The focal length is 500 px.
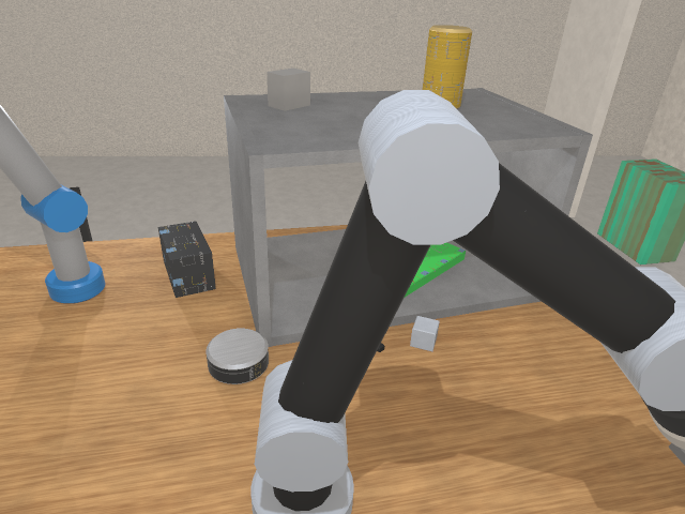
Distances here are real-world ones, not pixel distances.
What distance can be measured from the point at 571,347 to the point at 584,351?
0.020 metres

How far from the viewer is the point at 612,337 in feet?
1.246

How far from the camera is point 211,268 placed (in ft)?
2.767

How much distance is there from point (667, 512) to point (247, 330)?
0.550m

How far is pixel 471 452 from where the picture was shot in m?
0.597

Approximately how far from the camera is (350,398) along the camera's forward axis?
1.400ft

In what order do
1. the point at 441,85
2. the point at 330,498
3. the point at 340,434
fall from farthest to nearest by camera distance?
the point at 441,85
the point at 330,498
the point at 340,434

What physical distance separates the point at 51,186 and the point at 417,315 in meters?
0.589

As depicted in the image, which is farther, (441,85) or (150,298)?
(150,298)

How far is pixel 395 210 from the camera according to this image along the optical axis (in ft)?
1.020

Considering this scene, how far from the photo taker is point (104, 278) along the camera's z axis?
33.92 inches

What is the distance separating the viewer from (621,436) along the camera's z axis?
0.626m

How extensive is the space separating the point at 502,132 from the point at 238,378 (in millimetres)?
508

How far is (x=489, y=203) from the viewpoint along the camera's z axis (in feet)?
1.022

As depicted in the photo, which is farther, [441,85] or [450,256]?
[450,256]

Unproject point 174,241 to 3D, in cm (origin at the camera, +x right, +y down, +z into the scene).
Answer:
(-28.8, -2.7, 85.5)

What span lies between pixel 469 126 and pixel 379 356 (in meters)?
0.493

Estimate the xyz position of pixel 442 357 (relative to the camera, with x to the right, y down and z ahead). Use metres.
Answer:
(0.149, 0.149, 0.740)

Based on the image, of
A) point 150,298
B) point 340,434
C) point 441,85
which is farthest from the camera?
point 150,298

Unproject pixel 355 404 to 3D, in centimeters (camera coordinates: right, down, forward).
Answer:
(1.8, 19.4, 65.5)

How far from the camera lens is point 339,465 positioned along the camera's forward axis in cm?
43.5

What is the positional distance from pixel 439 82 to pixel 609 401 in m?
0.527
